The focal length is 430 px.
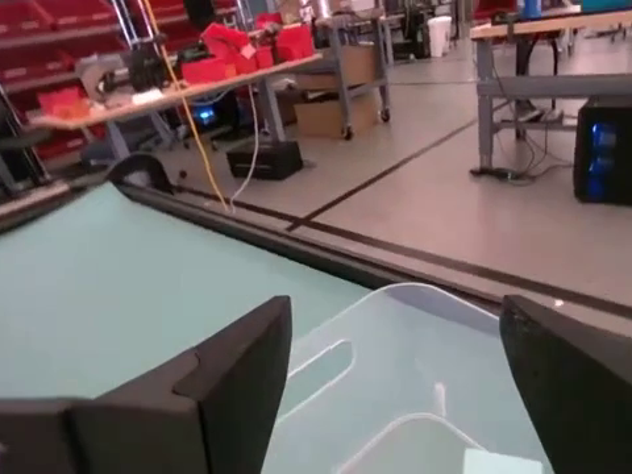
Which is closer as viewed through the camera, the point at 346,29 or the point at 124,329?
the point at 124,329

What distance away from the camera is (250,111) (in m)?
3.70

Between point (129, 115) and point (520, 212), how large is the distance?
1992 mm

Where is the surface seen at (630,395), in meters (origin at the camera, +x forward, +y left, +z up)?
(0.058, -0.046, -0.023)

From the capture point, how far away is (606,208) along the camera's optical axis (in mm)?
1916

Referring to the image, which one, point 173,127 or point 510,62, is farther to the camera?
point 173,127

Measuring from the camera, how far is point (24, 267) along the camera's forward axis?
1.738 ft

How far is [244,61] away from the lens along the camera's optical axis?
8.447 feet

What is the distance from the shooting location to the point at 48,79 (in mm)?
3519

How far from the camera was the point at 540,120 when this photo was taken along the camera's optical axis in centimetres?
245.6

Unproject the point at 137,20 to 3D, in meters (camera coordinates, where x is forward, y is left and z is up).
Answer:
(3.858, 1.548, 1.893)

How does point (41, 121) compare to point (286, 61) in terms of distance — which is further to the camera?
point (286, 61)

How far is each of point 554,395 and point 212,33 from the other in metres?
2.88

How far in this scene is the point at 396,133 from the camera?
11.180 feet

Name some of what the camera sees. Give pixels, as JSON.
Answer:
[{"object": "clear tray", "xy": [383, 345]}]

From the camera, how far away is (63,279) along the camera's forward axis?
18.99 inches

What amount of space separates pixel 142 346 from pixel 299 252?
0.15 m

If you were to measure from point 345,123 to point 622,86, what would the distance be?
2.00 m
